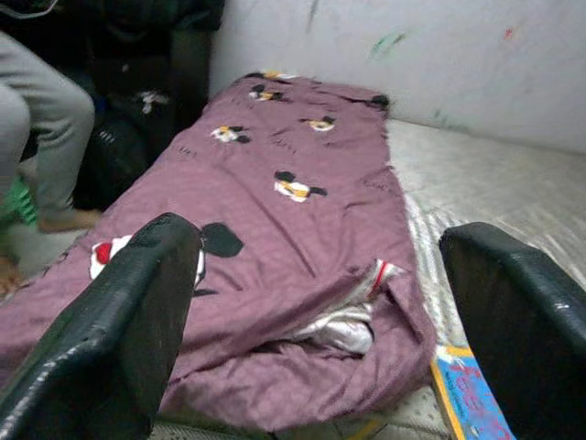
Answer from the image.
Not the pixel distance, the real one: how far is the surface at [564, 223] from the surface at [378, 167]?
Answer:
Approximately 52.4 cm
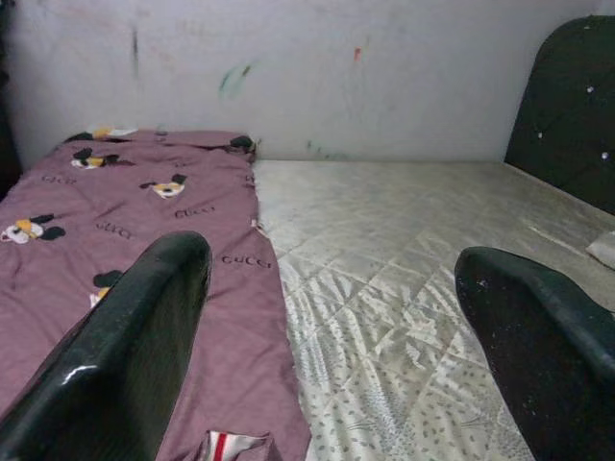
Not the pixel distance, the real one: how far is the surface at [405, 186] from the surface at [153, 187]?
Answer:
Approximately 78.8 cm
